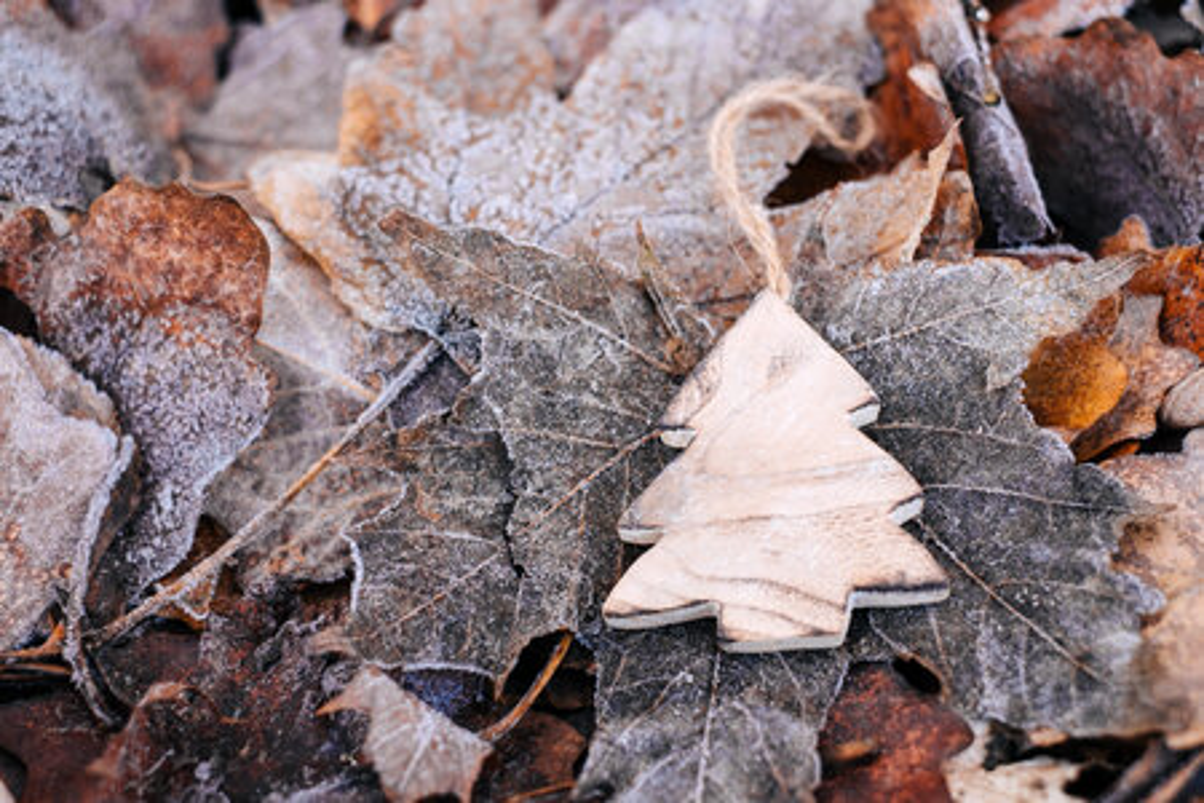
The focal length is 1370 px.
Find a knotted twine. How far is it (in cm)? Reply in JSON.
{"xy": [820, 129], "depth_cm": 29.0}
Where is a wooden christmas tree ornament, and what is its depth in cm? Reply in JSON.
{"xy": [774, 467], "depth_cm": 22.4}
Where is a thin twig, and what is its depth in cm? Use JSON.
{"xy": [274, 507], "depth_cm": 25.2}
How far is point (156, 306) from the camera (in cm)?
26.4
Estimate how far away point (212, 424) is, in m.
0.26
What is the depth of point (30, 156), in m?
0.29
